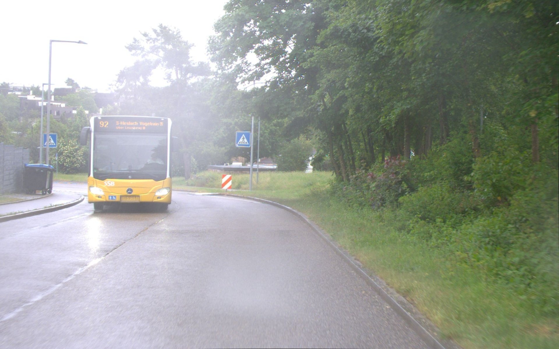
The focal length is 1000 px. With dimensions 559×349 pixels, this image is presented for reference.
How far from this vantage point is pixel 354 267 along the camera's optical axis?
14.3 metres

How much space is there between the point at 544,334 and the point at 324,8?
26689 millimetres

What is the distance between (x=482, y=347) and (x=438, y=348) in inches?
26.0

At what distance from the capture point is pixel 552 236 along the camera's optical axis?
1320 centimetres

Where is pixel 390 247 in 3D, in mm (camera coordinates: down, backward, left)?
(1189, -15673, -1771)

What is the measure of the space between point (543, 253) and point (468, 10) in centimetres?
433

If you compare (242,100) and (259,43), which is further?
(242,100)

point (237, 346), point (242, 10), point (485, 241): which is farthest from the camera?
point (242, 10)

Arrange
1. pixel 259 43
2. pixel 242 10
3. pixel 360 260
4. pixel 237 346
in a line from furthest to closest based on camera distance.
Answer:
pixel 242 10 → pixel 259 43 → pixel 360 260 → pixel 237 346

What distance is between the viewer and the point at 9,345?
26.5 feet

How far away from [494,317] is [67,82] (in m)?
51.3

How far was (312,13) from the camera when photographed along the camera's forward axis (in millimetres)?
37387

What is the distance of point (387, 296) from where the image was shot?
11.0 meters

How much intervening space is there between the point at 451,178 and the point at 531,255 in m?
12.7

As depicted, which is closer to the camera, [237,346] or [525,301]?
[237,346]

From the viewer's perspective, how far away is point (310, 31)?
114ft

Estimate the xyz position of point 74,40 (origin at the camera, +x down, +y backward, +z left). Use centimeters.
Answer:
(-702, -5398, 1099)

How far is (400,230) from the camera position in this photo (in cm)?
1894

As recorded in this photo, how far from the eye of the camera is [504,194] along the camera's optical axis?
1807 centimetres

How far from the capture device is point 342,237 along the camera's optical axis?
18.3 metres

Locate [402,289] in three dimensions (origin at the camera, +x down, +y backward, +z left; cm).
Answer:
(127, -1075, -135)

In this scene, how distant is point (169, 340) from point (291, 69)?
26782 millimetres
